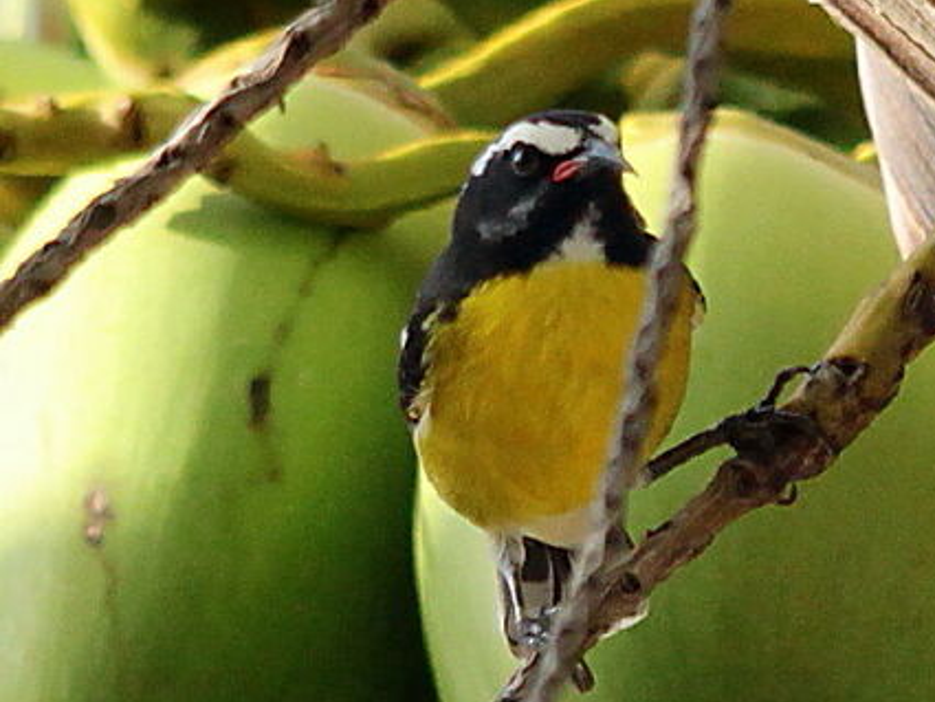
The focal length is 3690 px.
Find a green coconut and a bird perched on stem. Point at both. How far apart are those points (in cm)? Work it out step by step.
Green coconut: pixel (788, 650), depth ≈ 77.5 cm
Bird perched on stem: pixel (533, 348), depth ≈ 71.4 cm
Gap in the image plane ≈ 8.3 cm
Depth gap = 77.5 - 71.4 = 6.1 cm
Total distance = √(gap in the image plane² + depth gap²) = √(8.3² + 6.1²) = 10.3 cm
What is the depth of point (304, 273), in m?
0.894
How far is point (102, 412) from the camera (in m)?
0.875
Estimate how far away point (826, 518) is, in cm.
78.6
